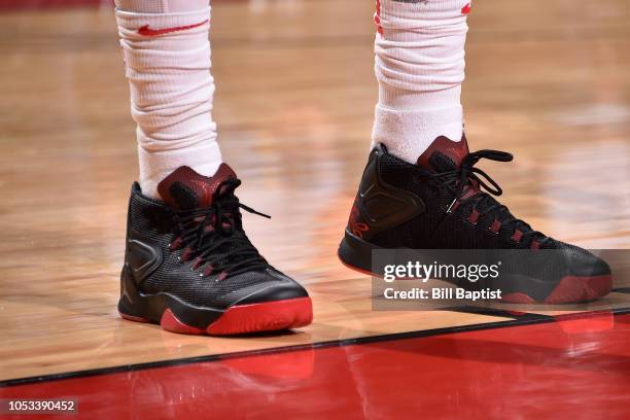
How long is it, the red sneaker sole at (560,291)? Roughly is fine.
Approx. 0.3m.
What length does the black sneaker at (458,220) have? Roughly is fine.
Approx. 0.3m.
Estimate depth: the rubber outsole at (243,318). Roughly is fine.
Approx. 2.2m.
